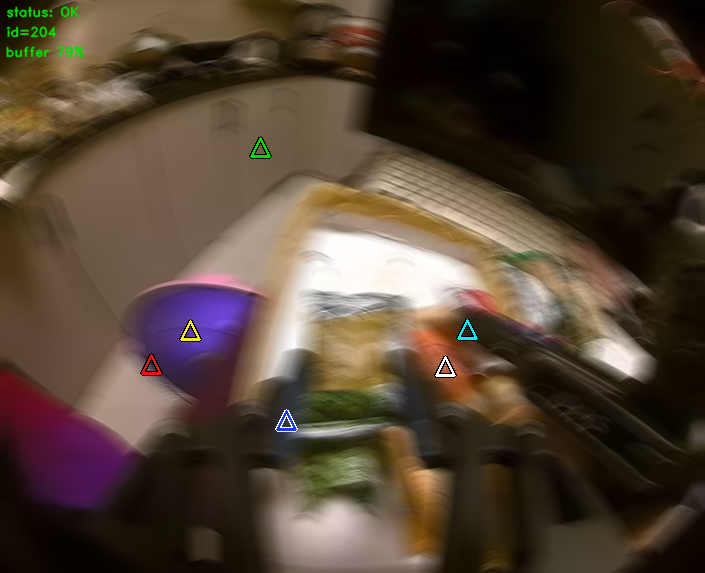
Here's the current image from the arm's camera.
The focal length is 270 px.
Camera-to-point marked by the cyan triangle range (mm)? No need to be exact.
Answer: approximately 143 millimetres
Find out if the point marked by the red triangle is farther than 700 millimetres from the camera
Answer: nope
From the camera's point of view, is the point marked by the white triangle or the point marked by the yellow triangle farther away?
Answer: the point marked by the yellow triangle
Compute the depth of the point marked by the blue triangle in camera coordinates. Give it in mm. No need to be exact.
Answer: approximately 74 millimetres
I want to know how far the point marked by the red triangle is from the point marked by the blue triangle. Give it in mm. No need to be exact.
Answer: approximately 478 millimetres
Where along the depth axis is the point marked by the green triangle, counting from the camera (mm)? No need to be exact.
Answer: approximately 1106 millimetres
